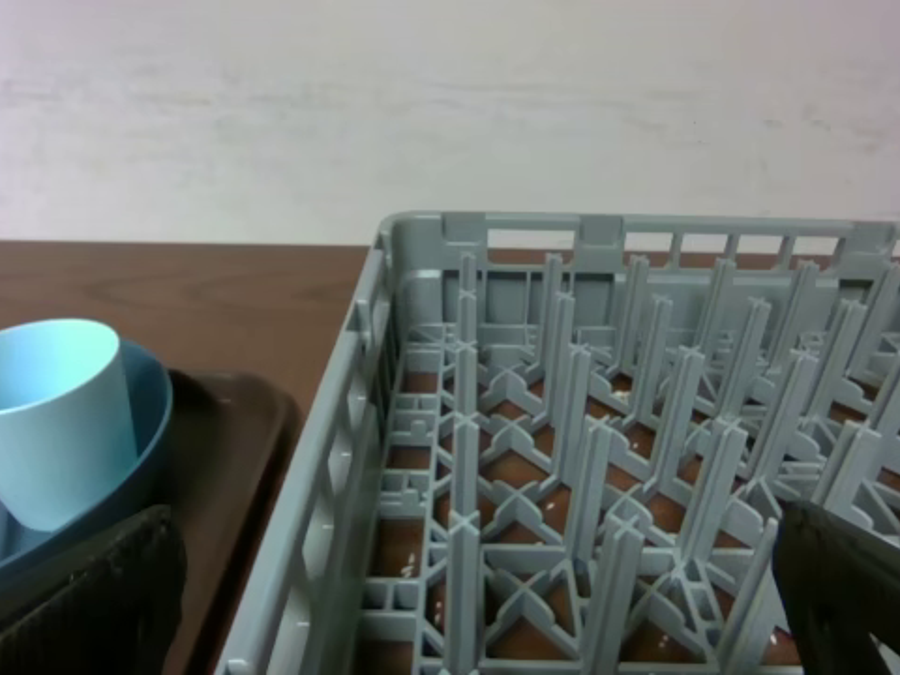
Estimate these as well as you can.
<question>Should someone push the light blue cup rightward, as the camera sees it, to bring it within the gripper's reach?</question>
<answer>yes</answer>
<question>To spot the light blue cup near the beginning of an edge-to-edge sweep of the photo, should the sweep begin at the left or right edge?</question>
<answer>left</answer>
